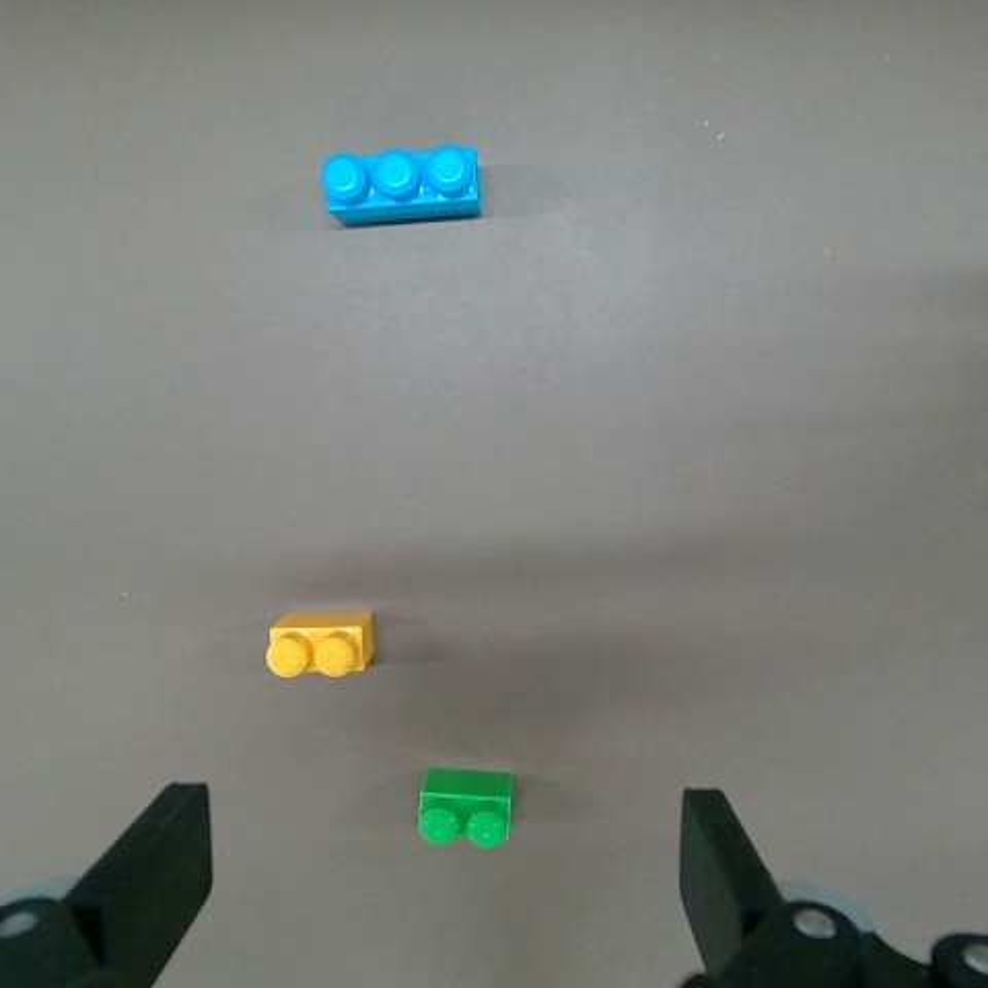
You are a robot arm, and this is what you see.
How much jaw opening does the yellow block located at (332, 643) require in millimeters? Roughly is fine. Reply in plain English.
The span of the yellow block located at (332, 643) from edge to edge is 40 millimeters.
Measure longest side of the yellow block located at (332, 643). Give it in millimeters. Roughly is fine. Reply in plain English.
The estimate for the length of the yellow block located at (332, 643) is 65 millimeters.
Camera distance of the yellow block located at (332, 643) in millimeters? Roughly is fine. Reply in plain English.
The depth of the yellow block located at (332, 643) is 518 millimeters.
